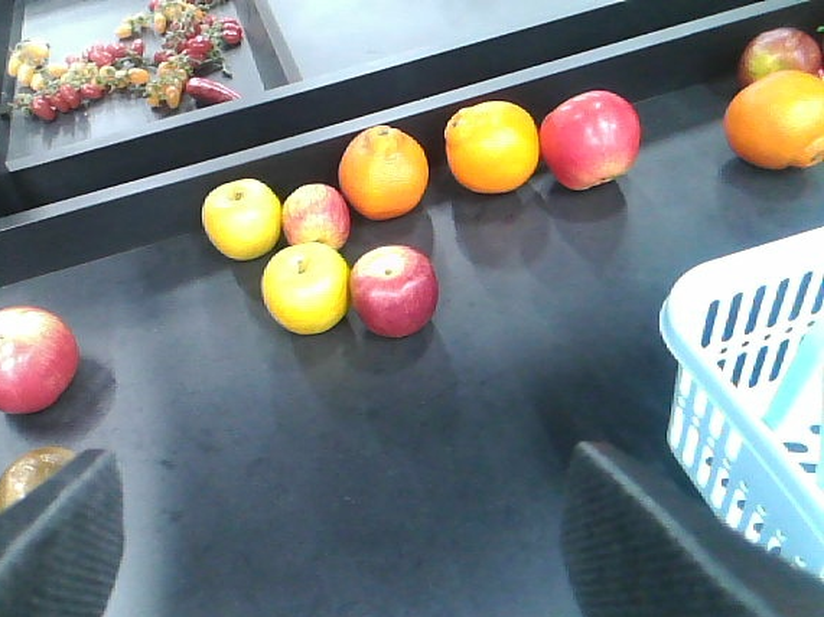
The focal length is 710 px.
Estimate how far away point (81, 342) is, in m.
0.70
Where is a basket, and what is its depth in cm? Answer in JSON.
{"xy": [742, 317], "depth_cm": 47.0}
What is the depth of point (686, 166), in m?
0.74
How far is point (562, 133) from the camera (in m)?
0.70
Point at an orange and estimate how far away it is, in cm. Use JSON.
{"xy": [774, 118], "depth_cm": 66.4}
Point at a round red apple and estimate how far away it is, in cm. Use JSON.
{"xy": [20, 353], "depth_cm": 60.2}
